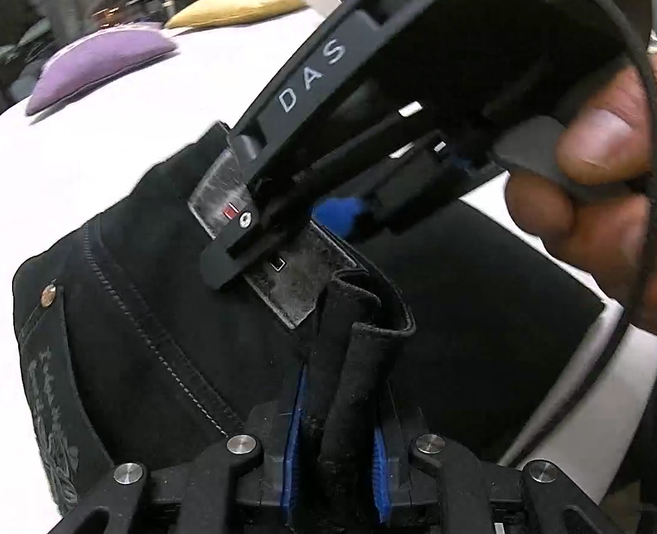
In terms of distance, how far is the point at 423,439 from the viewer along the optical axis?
7.4 cm

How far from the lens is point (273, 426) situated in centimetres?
8.3

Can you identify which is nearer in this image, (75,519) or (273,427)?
(75,519)

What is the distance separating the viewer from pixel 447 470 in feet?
0.209

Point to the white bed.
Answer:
[115,117]

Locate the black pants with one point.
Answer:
(175,334)

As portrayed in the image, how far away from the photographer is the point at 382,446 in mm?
77

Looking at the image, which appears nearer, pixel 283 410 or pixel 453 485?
pixel 453 485

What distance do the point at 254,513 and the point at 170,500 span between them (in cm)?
1.7

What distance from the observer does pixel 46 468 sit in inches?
4.99

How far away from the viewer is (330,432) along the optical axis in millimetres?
84

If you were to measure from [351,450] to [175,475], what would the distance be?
0.042 m

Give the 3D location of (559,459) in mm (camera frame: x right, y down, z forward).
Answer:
(120, 99, 149)

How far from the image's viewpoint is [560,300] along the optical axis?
0.638 ft

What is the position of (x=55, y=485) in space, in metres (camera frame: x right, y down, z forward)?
(-0.135, 0.105, 0.123)

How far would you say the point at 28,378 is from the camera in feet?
0.499

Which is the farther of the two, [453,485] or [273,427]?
[273,427]

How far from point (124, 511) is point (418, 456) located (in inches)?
2.36
